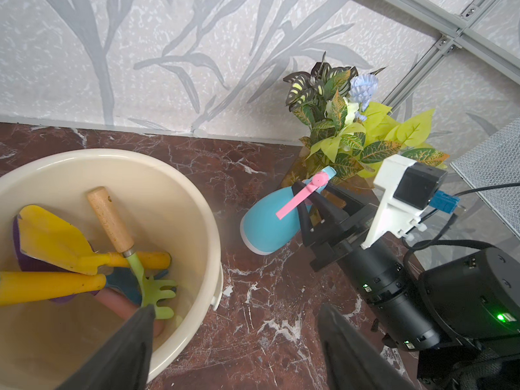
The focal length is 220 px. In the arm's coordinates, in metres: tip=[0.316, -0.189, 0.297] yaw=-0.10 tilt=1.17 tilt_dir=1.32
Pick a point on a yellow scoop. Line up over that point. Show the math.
Yellow scoop: at (53, 241)
Where the gripper would land: (190, 347)
Gap right in the picture ~ -0.144 m
Gap up in the picture ~ 0.085 m
Picture right, in the arm's axes = (cos(yaw), sin(yaw)) = (cos(-0.10), sin(-0.10)) = (0.995, -0.100)
Picture up, in the arm's axes = (-sin(yaw), cos(yaw)) = (0.100, 0.995)
Move = gap right * picture right + gap up * picture up = -0.144 * (0.995, -0.100) + 0.085 * (0.100, 0.995) = (-0.135, 0.099) m
Goal = tip + move = (0.316, -0.189) + (-0.135, 0.099) = (0.181, -0.090) m
Distance to move = sqrt((-0.135)**2 + 0.099**2) = 0.167 m
Lined up already (within 0.02 m)? 0.167 >= 0.02, so no
